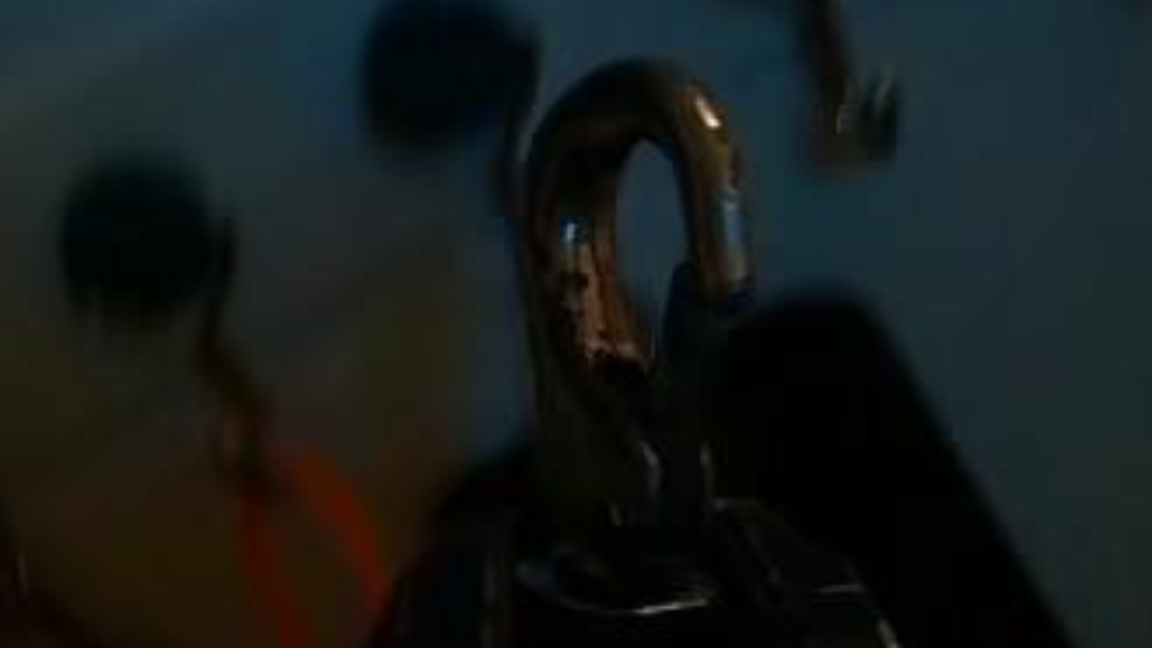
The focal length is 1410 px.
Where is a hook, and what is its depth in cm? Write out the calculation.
Location: (618, 429)
Opposite edges: (637, 61), (637, 530)
Span in the image = 530 − 61 = 469 px
Real span ≈ 3.4 cm
Distance from the camera = focal length × real span / span in the image = 1410 × 3.4 / 469 = 10.2 cm
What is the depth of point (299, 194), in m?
0.167
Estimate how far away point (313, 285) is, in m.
0.172
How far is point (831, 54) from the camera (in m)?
0.167
